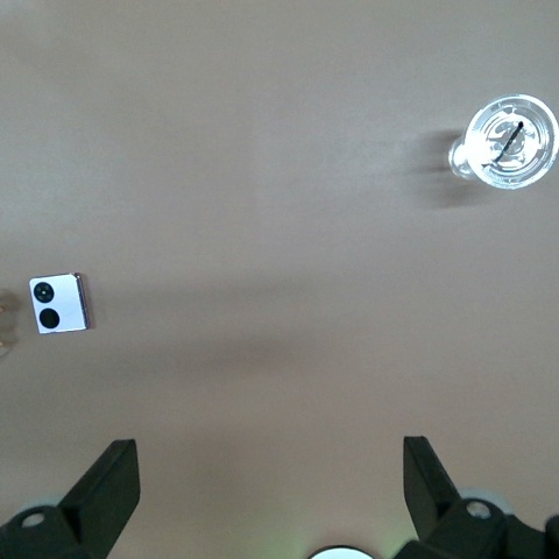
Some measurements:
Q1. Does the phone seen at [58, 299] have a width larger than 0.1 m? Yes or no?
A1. No.

